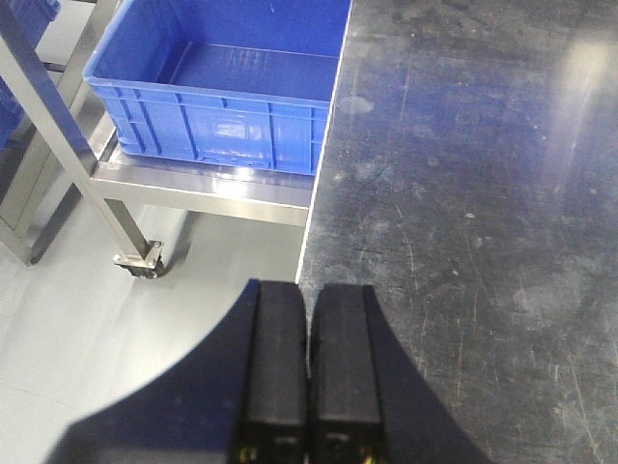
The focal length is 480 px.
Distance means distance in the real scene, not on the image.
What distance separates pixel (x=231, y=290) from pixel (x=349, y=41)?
0.871 metres.
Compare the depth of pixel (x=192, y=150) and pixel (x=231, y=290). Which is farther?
Pixel (x=231, y=290).
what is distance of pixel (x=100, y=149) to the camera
0.823 metres.
